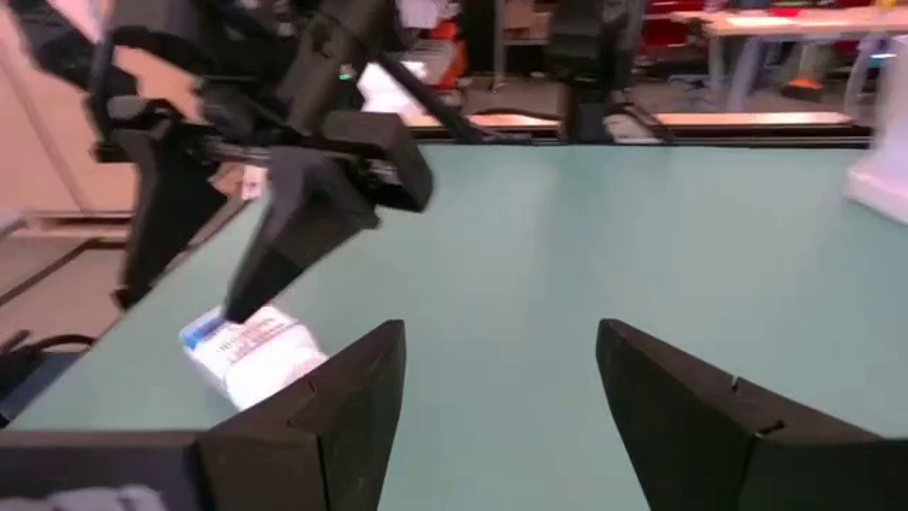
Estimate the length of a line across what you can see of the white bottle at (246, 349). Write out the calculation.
Real size ≈ 5.1 cm
Opposite edges: (207, 375), (293, 318)
Size in the image = √((293 - 207)² + (375 - 318)²) = 103 px
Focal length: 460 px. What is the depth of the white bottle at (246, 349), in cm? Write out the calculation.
Distance from the camera = focal length × real size / size in the image = 460 × 5.1 / 103 = 22.8 cm
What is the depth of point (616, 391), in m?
0.095
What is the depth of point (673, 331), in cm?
29.1
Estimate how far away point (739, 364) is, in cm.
26.7
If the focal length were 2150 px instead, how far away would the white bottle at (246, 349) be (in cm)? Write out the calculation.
Distance from the camera = focal length × real size / size in the image = 2150 × 5.1 / 103 = 106.5 cm
